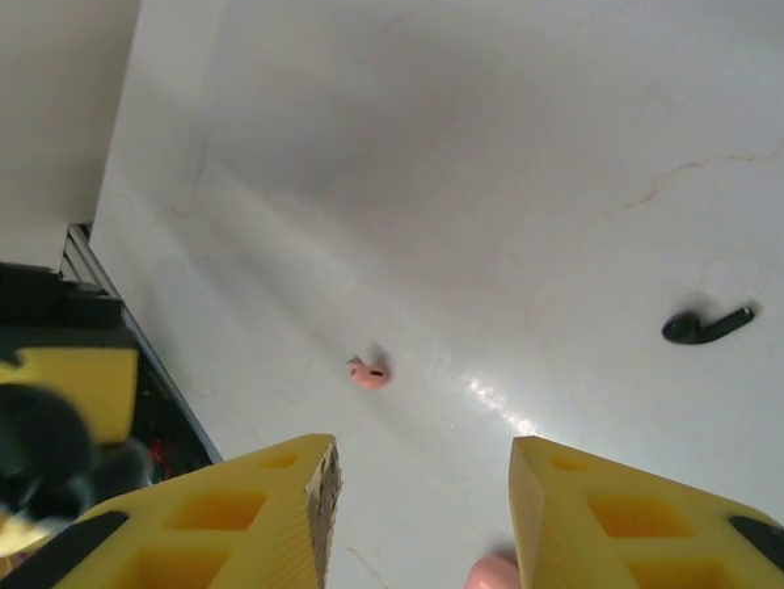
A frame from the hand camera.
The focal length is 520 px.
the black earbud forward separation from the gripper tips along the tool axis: 10.8 centimetres
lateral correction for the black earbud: Right
